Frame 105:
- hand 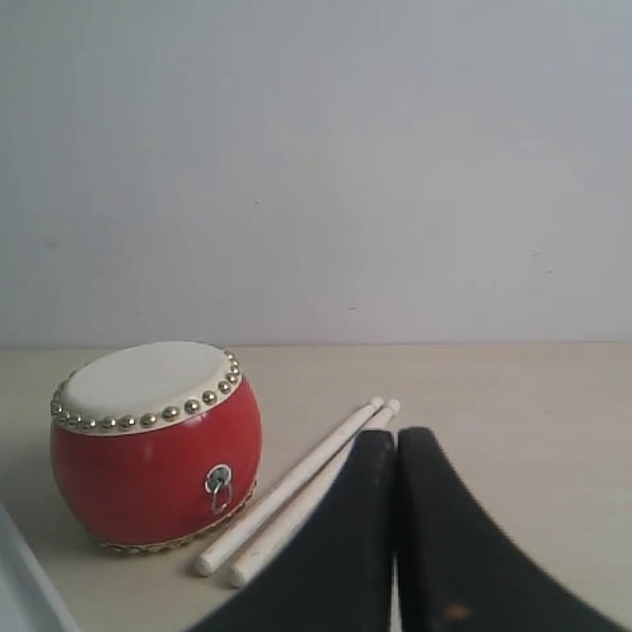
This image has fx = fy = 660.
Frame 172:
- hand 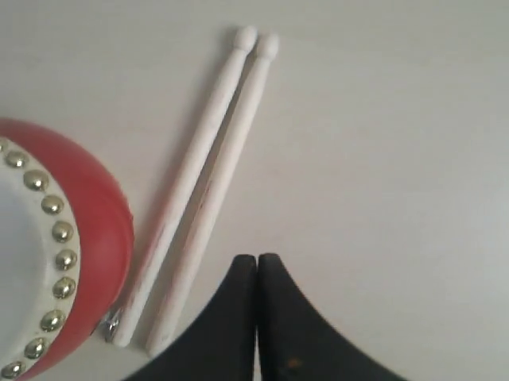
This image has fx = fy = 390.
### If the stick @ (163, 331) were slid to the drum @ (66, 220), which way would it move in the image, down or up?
up

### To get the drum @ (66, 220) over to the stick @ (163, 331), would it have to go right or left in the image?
right

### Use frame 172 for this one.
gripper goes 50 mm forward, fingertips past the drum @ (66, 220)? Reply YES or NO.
NO

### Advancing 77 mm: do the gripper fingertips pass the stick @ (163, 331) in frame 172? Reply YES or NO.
NO

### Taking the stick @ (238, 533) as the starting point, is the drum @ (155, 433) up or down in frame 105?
up

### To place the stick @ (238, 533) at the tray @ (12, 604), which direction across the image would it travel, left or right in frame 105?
left

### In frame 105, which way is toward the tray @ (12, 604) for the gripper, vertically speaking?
down

